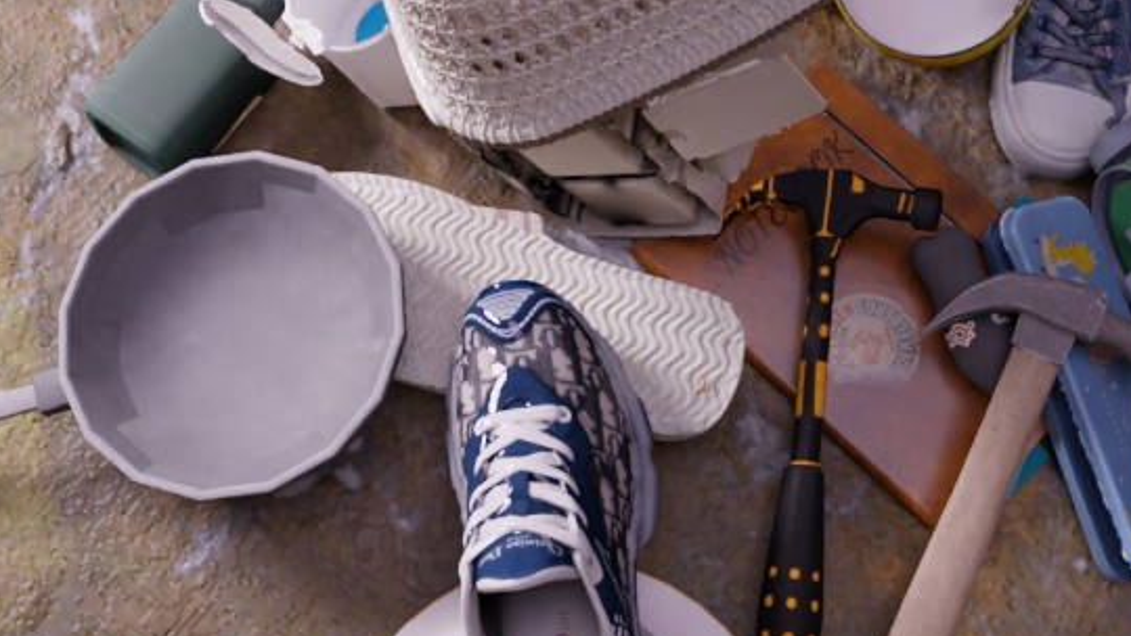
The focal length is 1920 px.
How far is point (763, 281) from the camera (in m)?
1.058
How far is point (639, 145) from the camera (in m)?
0.950
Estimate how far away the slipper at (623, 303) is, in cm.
101.9
